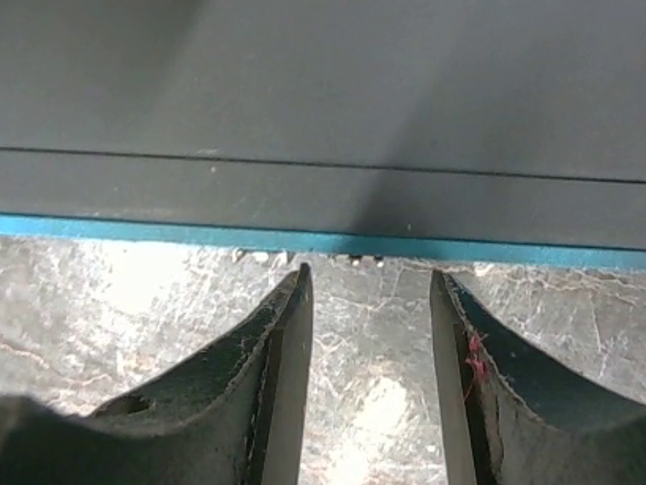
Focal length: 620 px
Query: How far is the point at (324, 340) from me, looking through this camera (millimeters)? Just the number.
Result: 196
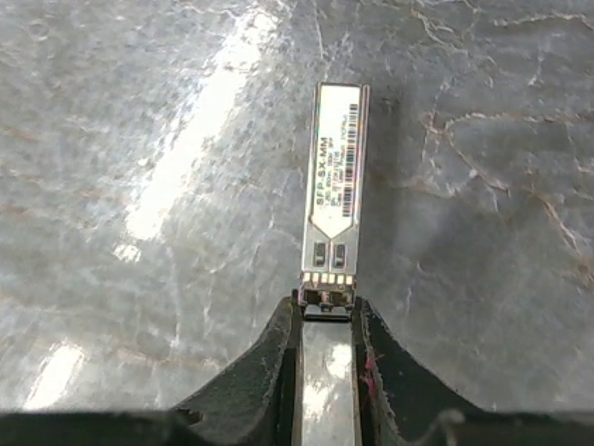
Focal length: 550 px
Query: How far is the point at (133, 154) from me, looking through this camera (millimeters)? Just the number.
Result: 168
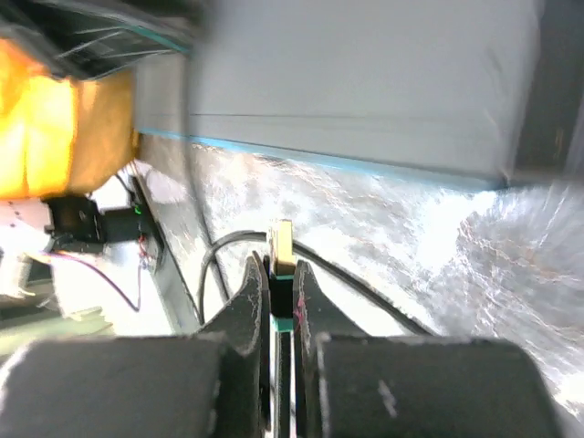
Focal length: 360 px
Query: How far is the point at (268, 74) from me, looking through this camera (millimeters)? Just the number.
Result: 188
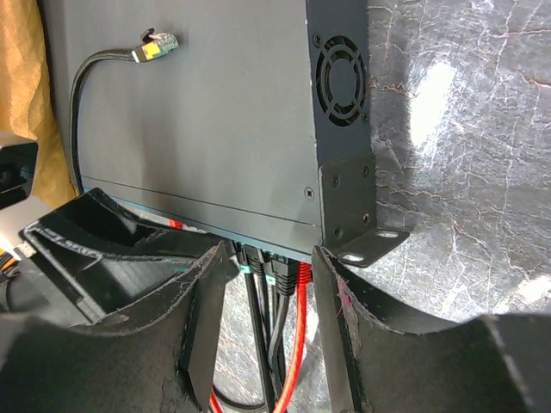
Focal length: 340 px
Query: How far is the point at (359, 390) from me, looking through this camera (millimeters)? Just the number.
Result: 74
